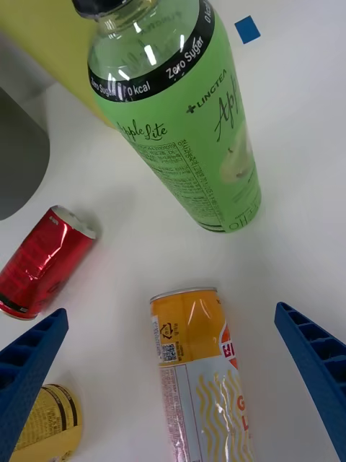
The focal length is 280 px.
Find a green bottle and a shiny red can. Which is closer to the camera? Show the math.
Green bottle: at (181, 115), depth: about 11.4 cm
Shiny red can: at (42, 264), depth: about 25.6 cm
Compare the depths: 11.4 < 25.6
Closer to the camera: green bottle
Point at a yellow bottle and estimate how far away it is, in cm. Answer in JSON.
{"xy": [42, 429], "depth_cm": 20.2}
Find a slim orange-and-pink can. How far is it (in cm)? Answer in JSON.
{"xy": [199, 375], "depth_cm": 17.4}
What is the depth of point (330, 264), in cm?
21.0
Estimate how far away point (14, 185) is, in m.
0.337
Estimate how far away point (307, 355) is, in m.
0.106
